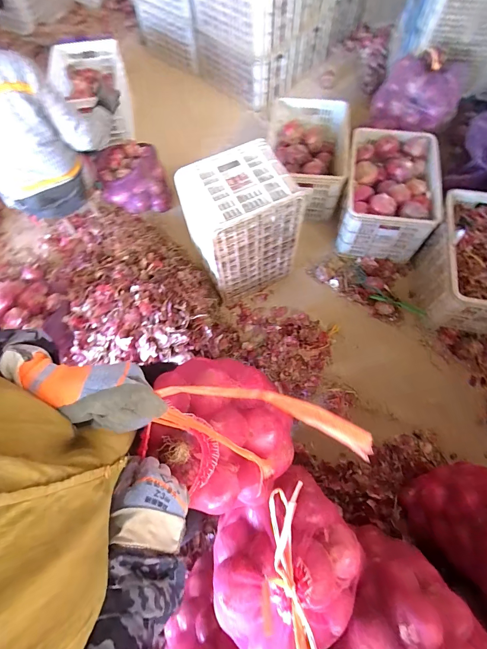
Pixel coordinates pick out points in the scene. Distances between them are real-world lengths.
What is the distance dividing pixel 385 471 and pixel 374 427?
0.513 ft

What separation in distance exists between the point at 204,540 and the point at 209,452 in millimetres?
847

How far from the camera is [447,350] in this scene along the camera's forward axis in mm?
1309

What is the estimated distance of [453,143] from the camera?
5.857 ft

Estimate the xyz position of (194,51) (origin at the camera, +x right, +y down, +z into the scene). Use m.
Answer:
(-0.319, -1.770, 2.016)

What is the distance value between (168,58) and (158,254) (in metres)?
1.684

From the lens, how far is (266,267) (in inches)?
51.24

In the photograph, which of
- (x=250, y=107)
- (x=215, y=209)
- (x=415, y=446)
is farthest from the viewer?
(x=250, y=107)

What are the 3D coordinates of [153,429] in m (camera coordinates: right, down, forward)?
(-0.145, 0.169, 0.503)

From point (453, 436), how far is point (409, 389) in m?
0.232

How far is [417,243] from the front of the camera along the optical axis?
1.339 metres

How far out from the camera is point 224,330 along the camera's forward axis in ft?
4.541

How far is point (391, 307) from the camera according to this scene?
53.83 inches

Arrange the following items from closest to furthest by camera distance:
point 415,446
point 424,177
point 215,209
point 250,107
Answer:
1. point 215,209
2. point 415,446
3. point 424,177
4. point 250,107

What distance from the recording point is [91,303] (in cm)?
121.0

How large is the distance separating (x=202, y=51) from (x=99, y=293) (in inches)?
70.06

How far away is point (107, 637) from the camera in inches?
10.49

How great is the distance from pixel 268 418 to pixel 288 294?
40.11 inches

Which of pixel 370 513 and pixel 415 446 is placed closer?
pixel 370 513

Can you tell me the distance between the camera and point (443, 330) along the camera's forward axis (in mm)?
1305

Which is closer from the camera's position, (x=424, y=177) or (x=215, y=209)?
(x=215, y=209)

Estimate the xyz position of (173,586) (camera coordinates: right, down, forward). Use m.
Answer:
(-0.076, 0.284, 0.336)

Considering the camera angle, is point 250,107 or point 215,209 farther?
point 250,107
